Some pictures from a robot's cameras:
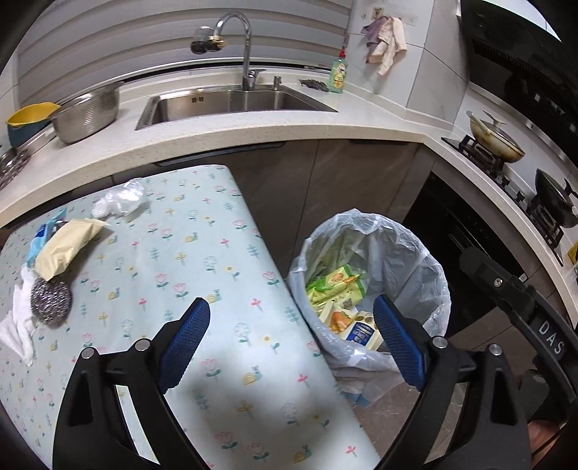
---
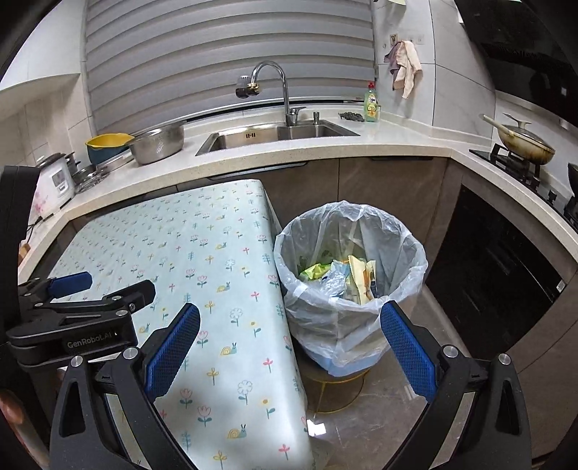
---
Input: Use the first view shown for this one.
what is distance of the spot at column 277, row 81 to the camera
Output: Around 76.2cm.
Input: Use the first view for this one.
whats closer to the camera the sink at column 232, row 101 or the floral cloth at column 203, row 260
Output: Should be the floral cloth.
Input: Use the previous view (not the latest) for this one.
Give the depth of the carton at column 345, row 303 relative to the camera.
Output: Maybe 40.8cm.
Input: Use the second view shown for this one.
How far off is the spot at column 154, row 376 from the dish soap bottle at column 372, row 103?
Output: Somewhere around 123.5cm.
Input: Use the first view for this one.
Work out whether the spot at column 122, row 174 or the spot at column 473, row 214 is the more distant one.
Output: The spot at column 473, row 214 is the farther one.
